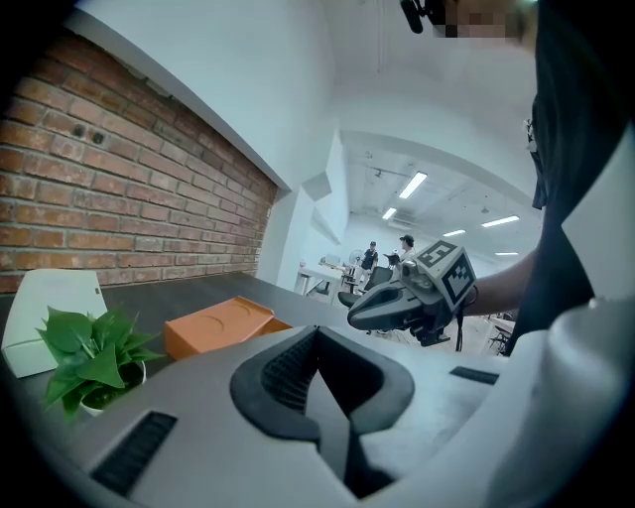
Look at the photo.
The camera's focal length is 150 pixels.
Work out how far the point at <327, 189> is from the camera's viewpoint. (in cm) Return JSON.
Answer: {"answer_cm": 134.6}
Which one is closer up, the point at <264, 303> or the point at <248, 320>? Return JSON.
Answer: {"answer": "point at <248, 320>"}
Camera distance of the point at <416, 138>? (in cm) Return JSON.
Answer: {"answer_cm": 103.1}
